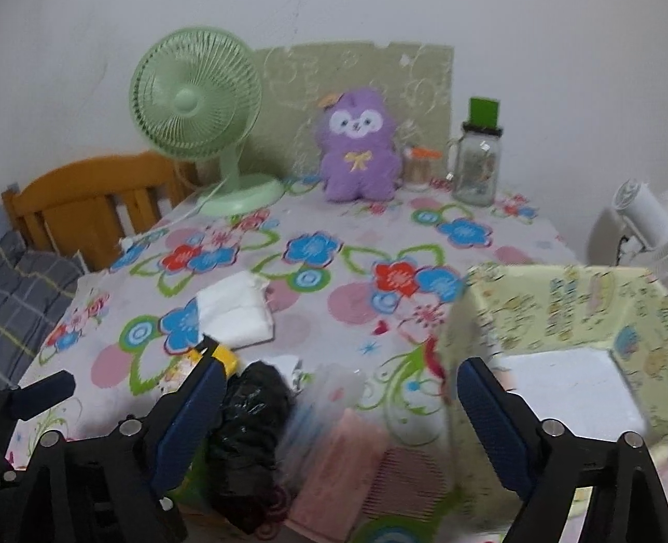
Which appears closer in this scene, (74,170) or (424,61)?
(424,61)

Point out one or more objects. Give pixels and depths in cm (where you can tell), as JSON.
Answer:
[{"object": "white fan", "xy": [665, 235]}, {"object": "pale green fabric box", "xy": [598, 328], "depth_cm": 20.7}, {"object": "pink cloth", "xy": [338, 463], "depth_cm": 17.2}]

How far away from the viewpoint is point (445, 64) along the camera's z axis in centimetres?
49.5

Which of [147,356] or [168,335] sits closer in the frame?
[147,356]

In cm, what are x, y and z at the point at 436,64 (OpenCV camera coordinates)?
(19.5, -39.8, 49.7)

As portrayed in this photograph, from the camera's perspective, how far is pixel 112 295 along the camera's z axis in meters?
0.354

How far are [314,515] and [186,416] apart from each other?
0.122 m

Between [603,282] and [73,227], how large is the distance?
1.184 metres

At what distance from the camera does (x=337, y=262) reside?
15.28 inches

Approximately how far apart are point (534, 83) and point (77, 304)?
893 mm

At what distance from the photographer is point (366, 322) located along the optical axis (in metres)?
0.302

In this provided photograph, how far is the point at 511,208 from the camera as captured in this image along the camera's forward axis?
1.634 ft

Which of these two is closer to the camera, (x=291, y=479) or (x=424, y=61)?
(x=291, y=479)

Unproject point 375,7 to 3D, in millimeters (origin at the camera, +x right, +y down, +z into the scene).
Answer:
(75, -496, 443)

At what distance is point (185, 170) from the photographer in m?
0.639

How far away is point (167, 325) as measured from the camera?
0.308 meters

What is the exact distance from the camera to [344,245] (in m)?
0.418

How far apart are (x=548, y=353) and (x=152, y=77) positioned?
1.952ft
